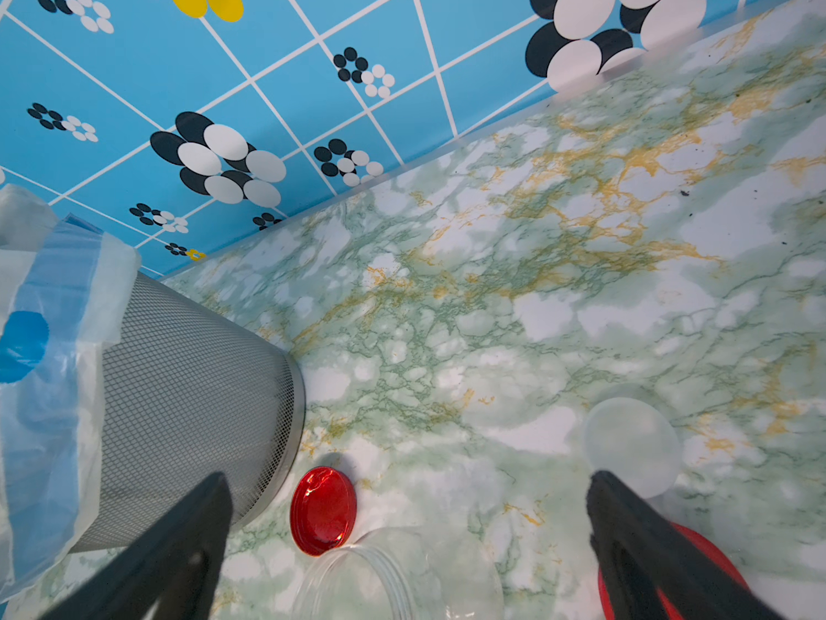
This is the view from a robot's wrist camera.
jaw tips to the slim jar forward along the gripper's axis (centimeters)	3.1
the slim jar sideways correction (centimeters)	left by 0.6
